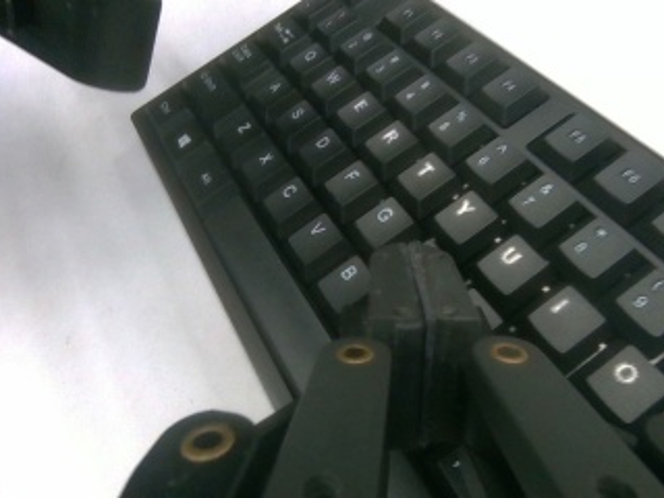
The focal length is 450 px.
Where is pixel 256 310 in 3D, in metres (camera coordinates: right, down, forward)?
(-0.022, 0.018, 0.136)

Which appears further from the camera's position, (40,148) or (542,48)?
(40,148)

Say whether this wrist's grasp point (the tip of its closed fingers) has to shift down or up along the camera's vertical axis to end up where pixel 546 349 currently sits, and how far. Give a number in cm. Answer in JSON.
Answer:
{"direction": "down", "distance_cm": 1.8}

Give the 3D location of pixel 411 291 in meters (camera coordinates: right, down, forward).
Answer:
(0.015, 0.008, 0.083)

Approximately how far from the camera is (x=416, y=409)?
77 mm

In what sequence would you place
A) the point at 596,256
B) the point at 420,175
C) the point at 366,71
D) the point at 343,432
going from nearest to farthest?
the point at 343,432
the point at 596,256
the point at 420,175
the point at 366,71

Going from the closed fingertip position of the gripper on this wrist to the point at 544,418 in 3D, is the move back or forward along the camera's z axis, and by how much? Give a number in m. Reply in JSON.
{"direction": "back", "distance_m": 0.059}

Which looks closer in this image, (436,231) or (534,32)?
(436,231)

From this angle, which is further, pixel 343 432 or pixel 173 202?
pixel 173 202

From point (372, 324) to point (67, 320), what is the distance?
0.146 m

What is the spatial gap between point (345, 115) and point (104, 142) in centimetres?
12.5

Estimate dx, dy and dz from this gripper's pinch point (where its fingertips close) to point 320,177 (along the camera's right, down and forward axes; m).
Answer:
(-0.021, -0.030, 0.039)

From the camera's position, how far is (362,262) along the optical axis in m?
0.130

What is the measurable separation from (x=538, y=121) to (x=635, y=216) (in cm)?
4.2

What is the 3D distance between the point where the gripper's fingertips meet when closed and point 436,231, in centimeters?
2.4

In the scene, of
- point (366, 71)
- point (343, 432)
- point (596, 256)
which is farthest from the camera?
point (366, 71)

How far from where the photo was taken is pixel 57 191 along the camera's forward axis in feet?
0.689

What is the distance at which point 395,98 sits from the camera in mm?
153

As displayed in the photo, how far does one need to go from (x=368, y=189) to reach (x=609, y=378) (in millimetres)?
82

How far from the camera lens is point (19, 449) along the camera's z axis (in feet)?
0.512

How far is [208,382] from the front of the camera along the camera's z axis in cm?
14.7

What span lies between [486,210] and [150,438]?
0.123 meters

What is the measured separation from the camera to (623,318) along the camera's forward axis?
10.3 centimetres

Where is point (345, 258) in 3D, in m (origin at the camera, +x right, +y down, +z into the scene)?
(0.004, 0.003, 0.132)

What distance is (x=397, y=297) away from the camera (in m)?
0.081

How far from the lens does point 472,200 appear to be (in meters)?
0.127

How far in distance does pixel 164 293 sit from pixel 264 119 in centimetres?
7.4
